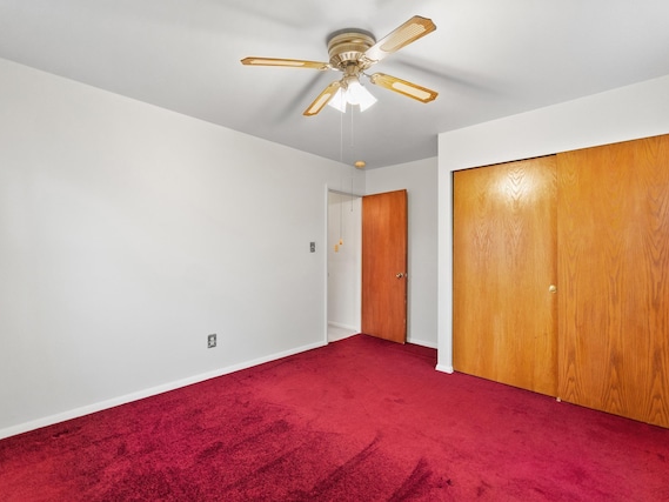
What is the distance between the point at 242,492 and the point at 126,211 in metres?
2.13

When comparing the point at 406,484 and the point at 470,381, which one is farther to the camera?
the point at 470,381

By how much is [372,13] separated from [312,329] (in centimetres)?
322

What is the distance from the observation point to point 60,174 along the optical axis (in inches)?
88.0

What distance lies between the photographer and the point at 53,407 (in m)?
2.20

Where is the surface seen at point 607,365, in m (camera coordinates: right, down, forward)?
(2.03, 0.85, 2.47)

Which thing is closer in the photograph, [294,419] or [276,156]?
[294,419]

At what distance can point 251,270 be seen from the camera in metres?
3.37

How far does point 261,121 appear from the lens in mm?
2979

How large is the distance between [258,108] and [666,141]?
2.97 meters

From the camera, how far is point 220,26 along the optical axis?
172 centimetres

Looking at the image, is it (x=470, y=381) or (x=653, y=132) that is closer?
(x=653, y=132)

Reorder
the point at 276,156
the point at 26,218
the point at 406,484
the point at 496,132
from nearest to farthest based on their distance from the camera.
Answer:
the point at 406,484 < the point at 26,218 < the point at 496,132 < the point at 276,156

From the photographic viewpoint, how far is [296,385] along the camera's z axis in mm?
2909

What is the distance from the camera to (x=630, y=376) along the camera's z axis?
94.0 inches

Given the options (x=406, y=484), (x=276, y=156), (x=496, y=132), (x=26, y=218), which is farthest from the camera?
(x=276, y=156)

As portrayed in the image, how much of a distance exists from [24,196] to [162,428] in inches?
70.3

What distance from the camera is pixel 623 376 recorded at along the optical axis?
2.41 metres

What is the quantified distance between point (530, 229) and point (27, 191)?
12.5ft

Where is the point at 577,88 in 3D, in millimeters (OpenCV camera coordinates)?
(1778, -1187, 2426)

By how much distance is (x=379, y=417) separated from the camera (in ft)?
7.77

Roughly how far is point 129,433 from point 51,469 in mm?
417

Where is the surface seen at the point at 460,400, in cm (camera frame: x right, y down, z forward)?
(101, 121, 266)
